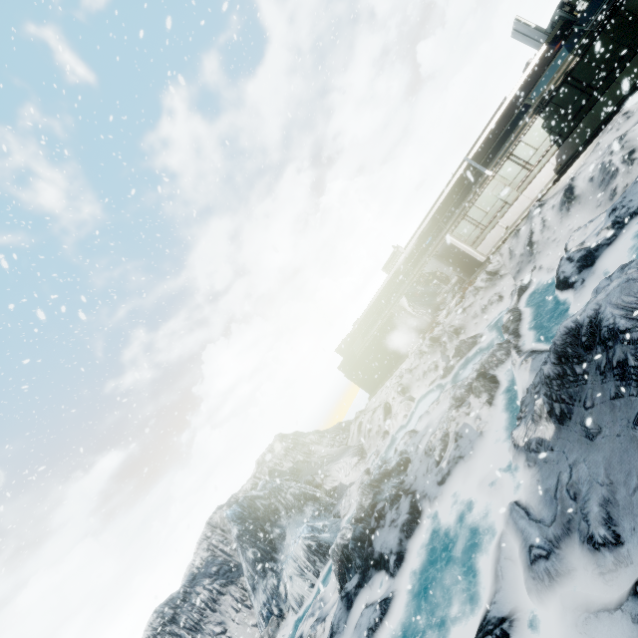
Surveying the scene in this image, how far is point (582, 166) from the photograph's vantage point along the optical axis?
1430 centimetres

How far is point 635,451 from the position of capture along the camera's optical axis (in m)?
4.72

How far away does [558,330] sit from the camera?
6539 millimetres

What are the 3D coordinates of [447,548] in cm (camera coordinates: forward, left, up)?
(820, -329, -590)

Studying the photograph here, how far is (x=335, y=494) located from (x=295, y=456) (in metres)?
5.99

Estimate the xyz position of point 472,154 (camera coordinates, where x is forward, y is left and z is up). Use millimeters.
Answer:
(20203, -9691, 10449)

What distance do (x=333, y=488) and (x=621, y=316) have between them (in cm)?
1890

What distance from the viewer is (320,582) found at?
14.0 meters

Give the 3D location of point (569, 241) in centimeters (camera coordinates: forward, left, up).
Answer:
(1244, -978, 301)

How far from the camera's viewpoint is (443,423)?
11938 mm

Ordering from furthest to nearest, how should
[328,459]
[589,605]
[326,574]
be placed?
[328,459] → [326,574] → [589,605]

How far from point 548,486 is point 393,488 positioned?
6.96 m

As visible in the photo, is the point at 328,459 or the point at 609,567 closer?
the point at 609,567

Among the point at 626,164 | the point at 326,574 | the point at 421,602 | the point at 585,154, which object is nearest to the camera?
the point at 421,602

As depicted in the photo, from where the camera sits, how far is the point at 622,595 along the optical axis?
418cm

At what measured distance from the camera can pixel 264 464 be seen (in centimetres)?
2592

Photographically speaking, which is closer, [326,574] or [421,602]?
[421,602]

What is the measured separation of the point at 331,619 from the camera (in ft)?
34.4

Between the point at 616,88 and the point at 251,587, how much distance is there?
101 ft

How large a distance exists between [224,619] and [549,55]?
114ft

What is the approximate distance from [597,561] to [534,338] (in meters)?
7.58

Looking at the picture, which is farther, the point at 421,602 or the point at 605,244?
the point at 605,244

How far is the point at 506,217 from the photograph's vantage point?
59.5 ft
